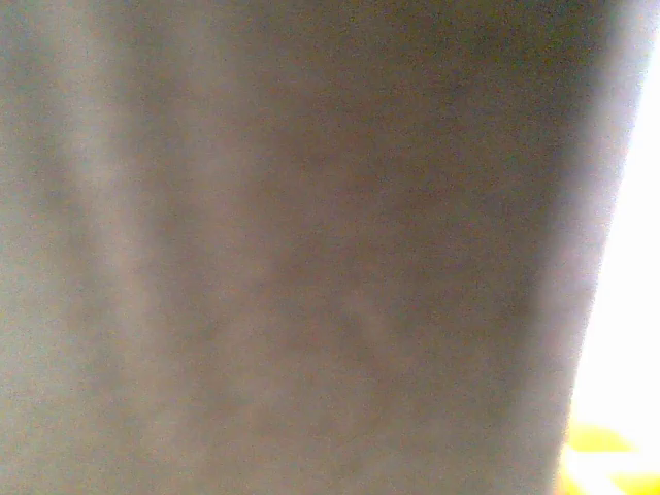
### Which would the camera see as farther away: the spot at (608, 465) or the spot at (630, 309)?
The spot at (630, 309).

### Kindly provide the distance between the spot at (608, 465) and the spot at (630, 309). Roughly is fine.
Approx. 41 cm.

